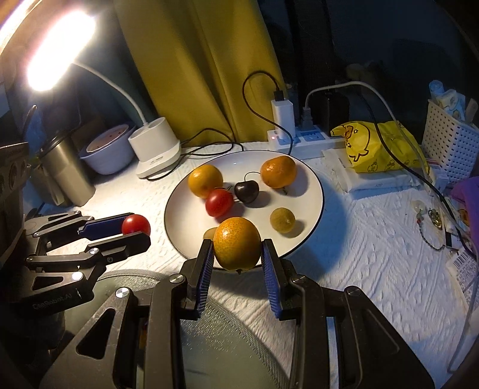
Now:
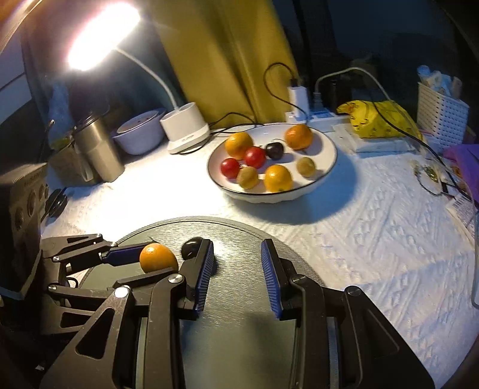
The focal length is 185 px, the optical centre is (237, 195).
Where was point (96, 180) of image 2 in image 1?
[67, 203]
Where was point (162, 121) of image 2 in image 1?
[130, 140]
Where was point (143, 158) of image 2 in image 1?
[113, 179]
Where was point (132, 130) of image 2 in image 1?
[100, 150]
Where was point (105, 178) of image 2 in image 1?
[75, 201]
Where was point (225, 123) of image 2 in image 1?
[200, 141]
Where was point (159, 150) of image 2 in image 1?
[130, 170]
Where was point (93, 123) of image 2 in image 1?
[59, 145]
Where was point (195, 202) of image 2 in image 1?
[154, 251]
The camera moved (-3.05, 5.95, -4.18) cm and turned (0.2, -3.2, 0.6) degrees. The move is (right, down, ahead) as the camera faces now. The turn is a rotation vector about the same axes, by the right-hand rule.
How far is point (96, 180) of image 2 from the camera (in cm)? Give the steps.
Match in image 1: (67, 203)
Lens distortion: too large to triangulate
Estimated depth ≈ 35.6 cm
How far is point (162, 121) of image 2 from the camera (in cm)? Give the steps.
Match in image 1: (130, 140)
Lens distortion: too large to triangulate
Estimated depth ≈ 37.1 cm
